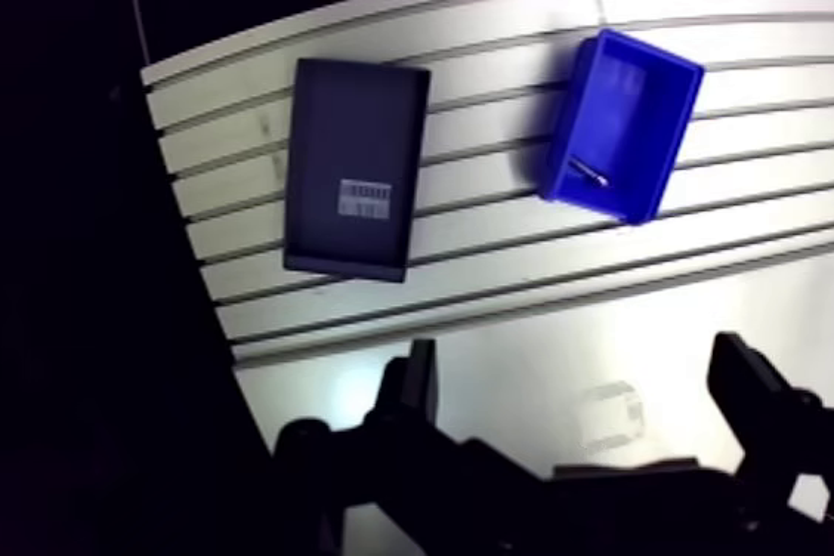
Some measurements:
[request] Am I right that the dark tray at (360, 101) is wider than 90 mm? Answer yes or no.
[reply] yes
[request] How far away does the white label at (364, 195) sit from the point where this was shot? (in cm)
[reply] 54.7 cm
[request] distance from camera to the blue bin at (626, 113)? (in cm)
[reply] 53.4 cm
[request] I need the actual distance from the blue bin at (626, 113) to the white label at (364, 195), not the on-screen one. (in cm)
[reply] 27.2 cm
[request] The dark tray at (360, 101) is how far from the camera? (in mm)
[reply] 513 mm
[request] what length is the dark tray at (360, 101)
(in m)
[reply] 0.207 m
